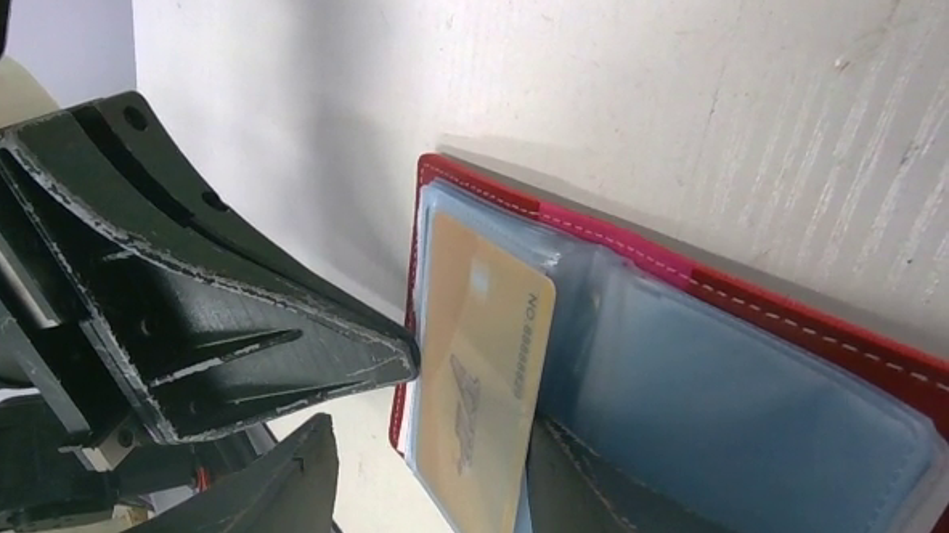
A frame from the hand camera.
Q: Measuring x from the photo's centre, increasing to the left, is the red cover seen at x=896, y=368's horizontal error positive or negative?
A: negative
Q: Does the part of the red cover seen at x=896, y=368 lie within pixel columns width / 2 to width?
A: yes
